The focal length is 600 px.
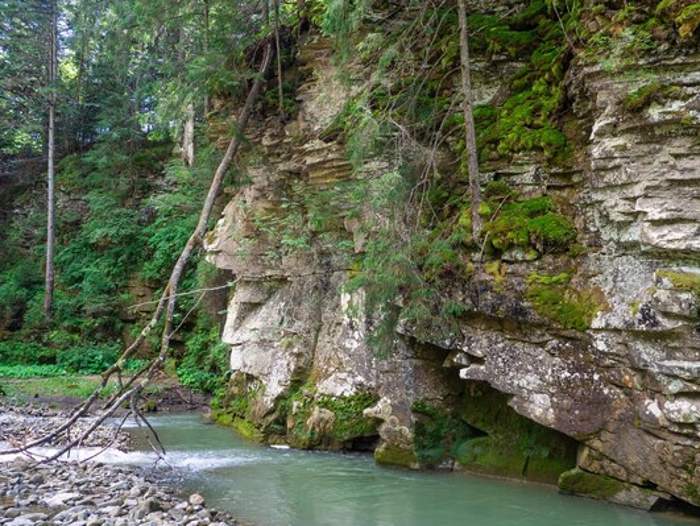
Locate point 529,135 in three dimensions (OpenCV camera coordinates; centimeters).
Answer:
(281, -200, 931)

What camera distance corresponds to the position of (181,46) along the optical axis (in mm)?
19586

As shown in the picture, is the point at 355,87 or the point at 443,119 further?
the point at 355,87

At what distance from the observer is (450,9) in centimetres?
1089

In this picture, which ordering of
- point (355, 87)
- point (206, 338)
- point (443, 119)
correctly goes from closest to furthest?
1. point (443, 119)
2. point (355, 87)
3. point (206, 338)

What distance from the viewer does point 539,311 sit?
27.0 ft

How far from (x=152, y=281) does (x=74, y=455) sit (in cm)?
1270

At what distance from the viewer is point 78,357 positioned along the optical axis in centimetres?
2088

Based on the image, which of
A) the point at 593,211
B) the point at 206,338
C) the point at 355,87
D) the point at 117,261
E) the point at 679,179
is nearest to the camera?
the point at 679,179

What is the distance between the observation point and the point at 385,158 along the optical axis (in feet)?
37.9

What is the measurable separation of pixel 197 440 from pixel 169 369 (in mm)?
7953

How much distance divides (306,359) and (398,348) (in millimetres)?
2894

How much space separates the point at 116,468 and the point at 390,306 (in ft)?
16.4

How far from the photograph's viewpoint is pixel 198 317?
20004 mm

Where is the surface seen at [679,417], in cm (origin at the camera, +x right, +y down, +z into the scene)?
(387, 181, 692)

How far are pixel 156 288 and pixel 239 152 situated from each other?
373 inches

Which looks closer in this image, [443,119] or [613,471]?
[613,471]

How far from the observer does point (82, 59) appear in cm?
2602

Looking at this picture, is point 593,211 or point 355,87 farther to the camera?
point 355,87

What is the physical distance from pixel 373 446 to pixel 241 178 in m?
7.43

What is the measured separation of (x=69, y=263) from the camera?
24046 millimetres

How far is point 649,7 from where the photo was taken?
7.80 metres

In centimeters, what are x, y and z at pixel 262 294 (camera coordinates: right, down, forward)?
(-212, 78, 1463)
